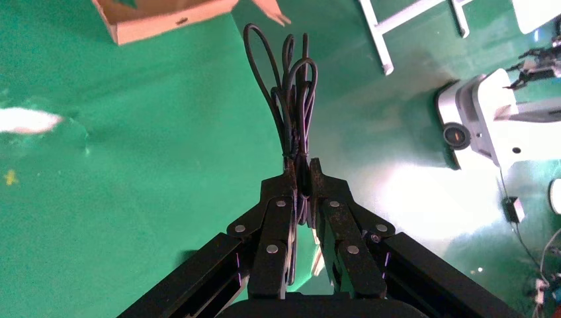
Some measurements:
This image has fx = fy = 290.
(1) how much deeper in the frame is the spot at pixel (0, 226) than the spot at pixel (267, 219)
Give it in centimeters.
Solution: 20.3 centimetres.
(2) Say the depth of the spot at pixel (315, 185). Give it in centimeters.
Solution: 13.1 centimetres.
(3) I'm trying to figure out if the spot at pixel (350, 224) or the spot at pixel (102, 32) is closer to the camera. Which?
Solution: The spot at pixel (350, 224).
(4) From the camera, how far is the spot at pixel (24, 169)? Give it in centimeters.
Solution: 31.8 centimetres.
